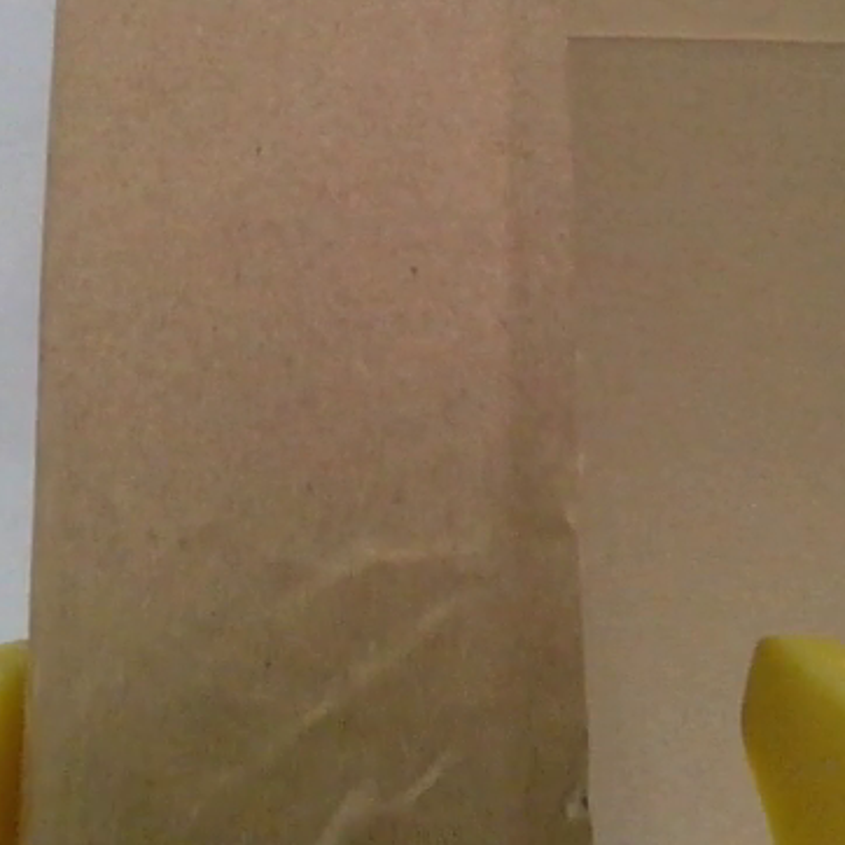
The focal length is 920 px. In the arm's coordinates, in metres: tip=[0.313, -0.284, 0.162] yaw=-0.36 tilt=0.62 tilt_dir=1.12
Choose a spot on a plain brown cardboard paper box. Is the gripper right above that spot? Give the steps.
Plain brown cardboard paper box: at (306, 615)
Where the gripper would land: (408, 685)
Gap right in the picture ≈ -0.010 m
Gap up in the picture ≈ 0.009 m
Picture right, in the arm's axes = (cos(yaw), sin(yaw)) = (cos(-0.36), sin(-0.36)) = (0.936, -0.352)
Picture up, in the arm's axes = (-sin(yaw), cos(yaw)) = (0.352, 0.936)
Move = gap right × picture right + gap up × picture up = -0.010 × (0.936, -0.352) + 0.009 × (0.352, 0.936) = (-0.006, 0.012) m
Goal = tip + move = (0.313, -0.284) + (-0.006, 0.012) = (0.307, -0.272) m
Distance to move = √((-0.006)² + 0.012²) = 0.013 m
Lined up (within 0.02 m)? 0.013 < 0.02, so yes
